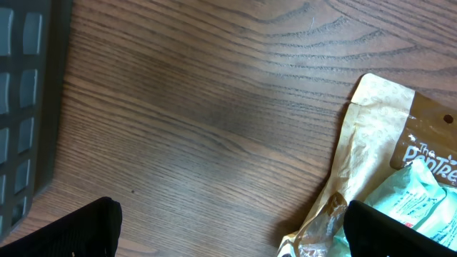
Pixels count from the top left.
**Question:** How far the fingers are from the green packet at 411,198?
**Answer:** 14.3 centimetres.

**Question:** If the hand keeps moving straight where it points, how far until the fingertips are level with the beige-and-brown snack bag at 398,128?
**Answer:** 9.8 centimetres.

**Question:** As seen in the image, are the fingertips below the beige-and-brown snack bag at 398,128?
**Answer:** Yes.

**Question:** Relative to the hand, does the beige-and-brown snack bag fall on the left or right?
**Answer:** Right.

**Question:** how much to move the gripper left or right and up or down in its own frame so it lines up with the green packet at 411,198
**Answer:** 12.7 centimetres right; 4.1 centimetres down.

